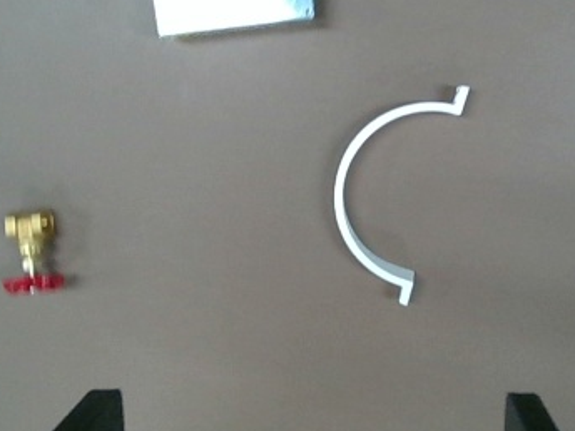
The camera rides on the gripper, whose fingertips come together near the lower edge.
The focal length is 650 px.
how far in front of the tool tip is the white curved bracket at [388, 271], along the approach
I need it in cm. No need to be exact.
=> The white curved bracket at [388, 271] is 41 cm ahead.
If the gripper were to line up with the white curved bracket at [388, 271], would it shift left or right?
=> Should be right.
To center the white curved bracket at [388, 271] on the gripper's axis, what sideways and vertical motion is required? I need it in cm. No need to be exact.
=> The alignment correction needed for the white curved bracket at [388, 271] in the end effector's frame is 4 cm right and 5 cm down.
